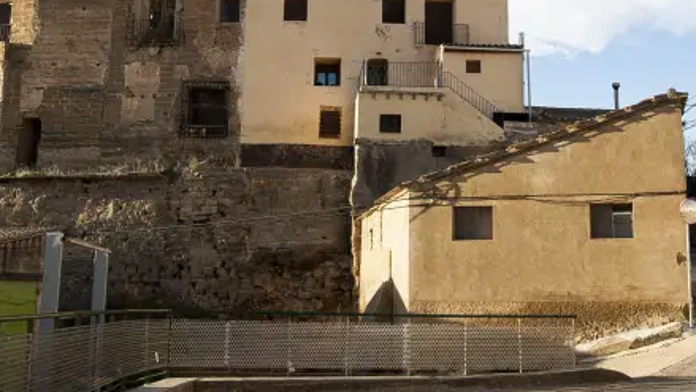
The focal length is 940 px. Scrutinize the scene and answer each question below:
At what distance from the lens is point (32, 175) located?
109ft

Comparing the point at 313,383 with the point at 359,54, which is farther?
the point at 359,54

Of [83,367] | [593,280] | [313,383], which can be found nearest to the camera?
[83,367]

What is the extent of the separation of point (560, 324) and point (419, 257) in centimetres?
448

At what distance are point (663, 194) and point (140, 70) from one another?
72.2 ft

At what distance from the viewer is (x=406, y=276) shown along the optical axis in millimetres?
19982

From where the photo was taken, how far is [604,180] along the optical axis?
1914cm

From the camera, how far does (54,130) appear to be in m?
35.2

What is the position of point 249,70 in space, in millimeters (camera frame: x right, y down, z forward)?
(-3585, -4586, 34139)

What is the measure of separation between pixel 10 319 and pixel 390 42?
28.1 metres

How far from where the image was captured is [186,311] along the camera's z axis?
15.0 meters

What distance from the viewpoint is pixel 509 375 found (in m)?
14.6

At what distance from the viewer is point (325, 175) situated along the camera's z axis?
3094 centimetres

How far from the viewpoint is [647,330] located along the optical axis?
58.9 ft

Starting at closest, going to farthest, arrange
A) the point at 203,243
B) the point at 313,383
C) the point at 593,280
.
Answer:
the point at 313,383, the point at 593,280, the point at 203,243

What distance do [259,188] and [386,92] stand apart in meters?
5.22

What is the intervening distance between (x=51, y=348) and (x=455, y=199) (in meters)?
12.9

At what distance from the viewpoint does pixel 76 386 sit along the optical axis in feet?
28.2

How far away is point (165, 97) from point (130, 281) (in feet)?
24.9

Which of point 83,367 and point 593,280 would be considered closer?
point 83,367

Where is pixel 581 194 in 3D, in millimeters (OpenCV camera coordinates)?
(4741, -47, 19138)

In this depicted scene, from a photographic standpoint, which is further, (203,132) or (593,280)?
(203,132)

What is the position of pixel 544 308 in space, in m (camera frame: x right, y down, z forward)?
(3.91, 2.21, 18.96)
